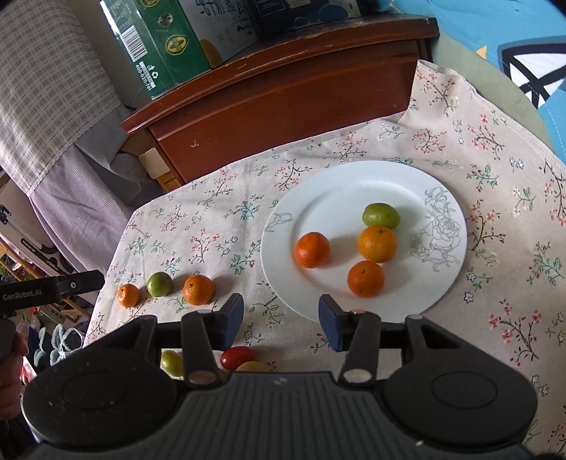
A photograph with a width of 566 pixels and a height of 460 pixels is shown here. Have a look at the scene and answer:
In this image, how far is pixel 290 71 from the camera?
0.301m

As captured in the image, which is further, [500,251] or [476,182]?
[476,182]

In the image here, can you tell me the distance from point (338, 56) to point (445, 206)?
0.234 meters

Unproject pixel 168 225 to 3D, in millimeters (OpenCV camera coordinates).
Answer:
(-179, -20, 399)

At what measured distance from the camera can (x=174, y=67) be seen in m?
0.282

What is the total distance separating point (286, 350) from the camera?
204 millimetres

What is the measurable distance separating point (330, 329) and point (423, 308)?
0.112 m

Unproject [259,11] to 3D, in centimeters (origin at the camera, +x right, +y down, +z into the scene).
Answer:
(-4.4, -49.5, 41.7)

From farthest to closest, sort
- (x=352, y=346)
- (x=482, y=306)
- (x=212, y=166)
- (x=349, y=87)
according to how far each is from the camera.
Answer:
(x=212, y=166) > (x=349, y=87) > (x=482, y=306) > (x=352, y=346)

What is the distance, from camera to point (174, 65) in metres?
0.280

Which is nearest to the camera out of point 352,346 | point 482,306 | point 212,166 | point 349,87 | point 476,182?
point 352,346

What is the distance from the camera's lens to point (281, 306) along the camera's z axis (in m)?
0.238

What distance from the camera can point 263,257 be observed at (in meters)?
0.260

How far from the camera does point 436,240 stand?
0.679 ft

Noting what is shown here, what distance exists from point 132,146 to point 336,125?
1.641 ft

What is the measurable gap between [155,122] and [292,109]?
213 millimetres

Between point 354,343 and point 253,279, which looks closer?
point 354,343

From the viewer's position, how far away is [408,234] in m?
0.229

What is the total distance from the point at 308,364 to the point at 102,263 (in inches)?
25.59

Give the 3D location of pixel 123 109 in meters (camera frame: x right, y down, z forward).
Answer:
(-0.433, -0.356, 0.574)

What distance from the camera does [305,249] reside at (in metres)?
0.231

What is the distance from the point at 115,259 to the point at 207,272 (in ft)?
0.737
